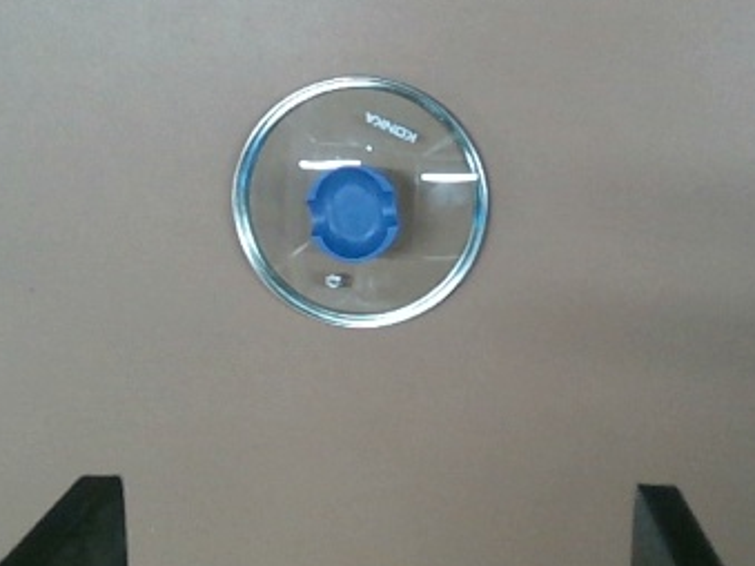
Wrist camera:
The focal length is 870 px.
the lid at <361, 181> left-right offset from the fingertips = left: 3.5 cm
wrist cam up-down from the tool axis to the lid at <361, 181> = up: 4.6 cm
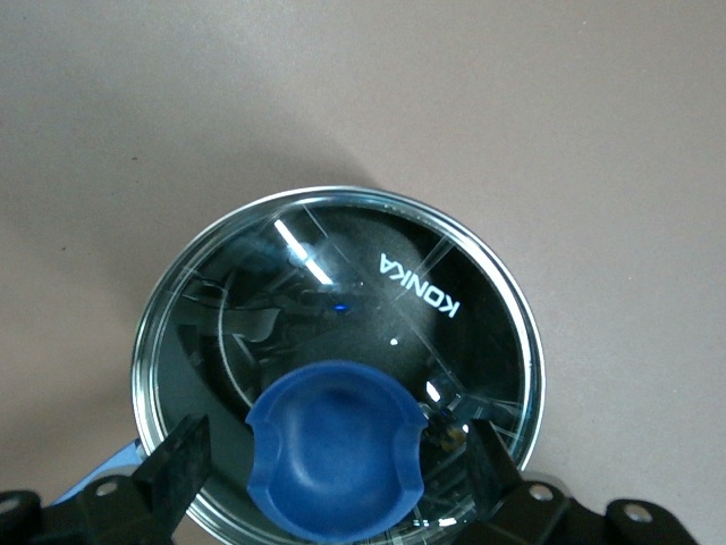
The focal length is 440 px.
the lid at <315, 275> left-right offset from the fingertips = left: 1.6 cm
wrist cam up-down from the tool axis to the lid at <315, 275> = up: 5.7 cm
